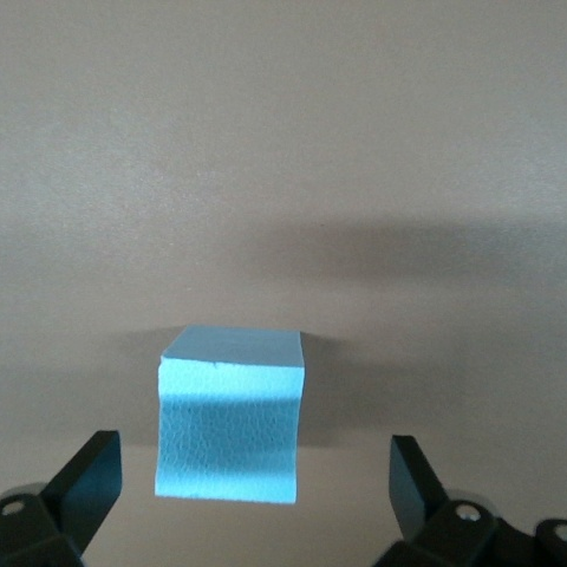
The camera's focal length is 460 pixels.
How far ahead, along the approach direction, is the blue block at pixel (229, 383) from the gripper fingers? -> 0.7 cm
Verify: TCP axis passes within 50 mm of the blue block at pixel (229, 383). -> yep
